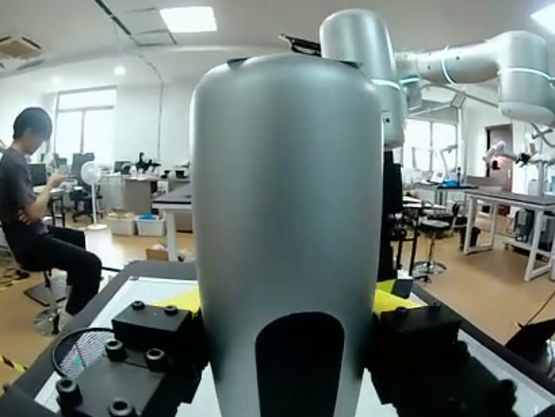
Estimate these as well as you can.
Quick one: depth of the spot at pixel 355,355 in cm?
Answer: about 8.0 cm
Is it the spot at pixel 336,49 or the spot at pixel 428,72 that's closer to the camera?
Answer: the spot at pixel 336,49
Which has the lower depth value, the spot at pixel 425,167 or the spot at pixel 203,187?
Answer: the spot at pixel 203,187
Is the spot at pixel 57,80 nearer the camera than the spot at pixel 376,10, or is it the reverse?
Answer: the spot at pixel 376,10
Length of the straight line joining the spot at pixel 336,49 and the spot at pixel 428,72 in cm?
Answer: about 42.5 cm
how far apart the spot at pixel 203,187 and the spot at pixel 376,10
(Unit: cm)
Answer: about 315.9 cm
